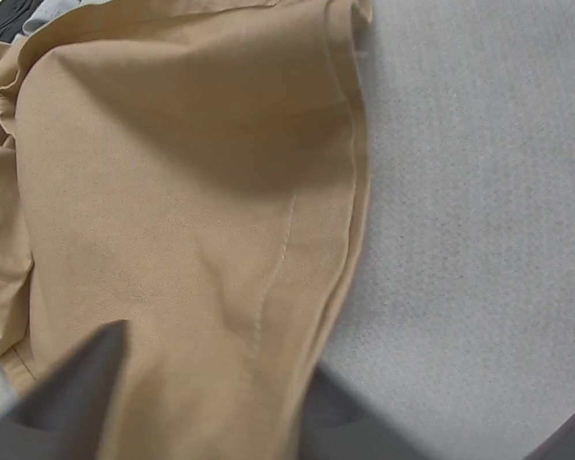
Find the distance between the point at (x=398, y=189) and the point at (x=423, y=44). Answer in centimeters. A rough figure will do. Leave out the unit.
Answer: 5
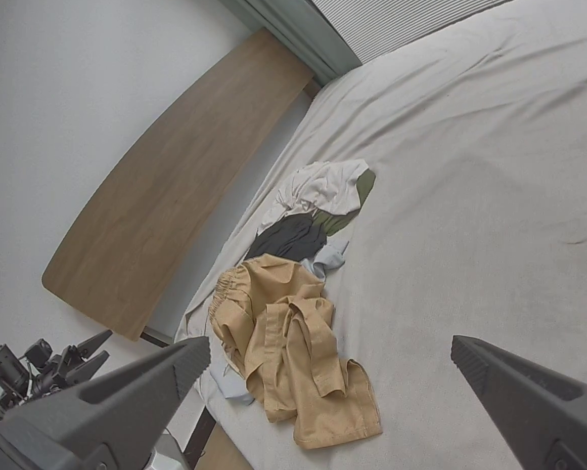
Find the distance between the point at (x=232, y=221) and the point at (x=275, y=0). Answer in centimeters. A rough figure will do. Leave out the unit.
Answer: 103
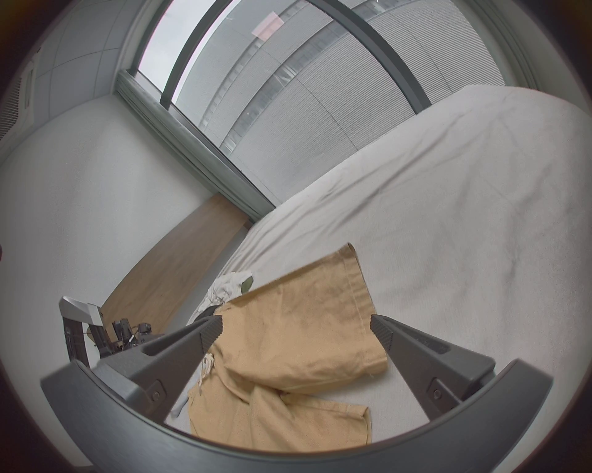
Find the distance between the point at (x=324, y=123) and the point at (x=310, y=294). Answer in centimeters. A rough figure will do. Leave out the unit.
Answer: 108
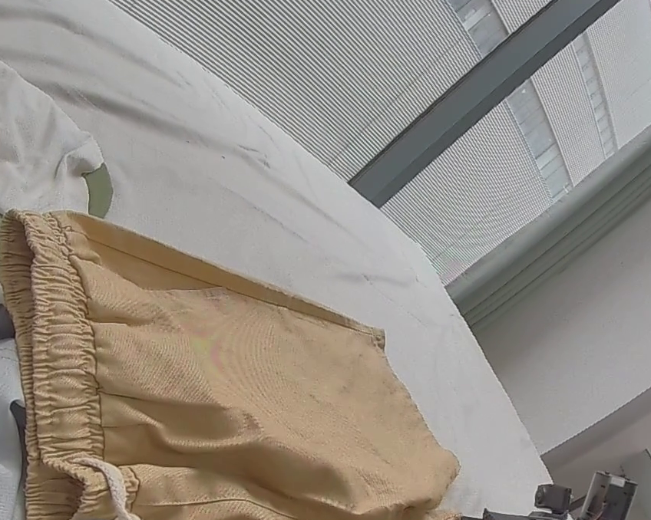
Find the distance between the point at (x=558, y=376) and the point at (x=372, y=306). Answer in centimeters. A rough figure will do. Leave out the unit.
Answer: 165
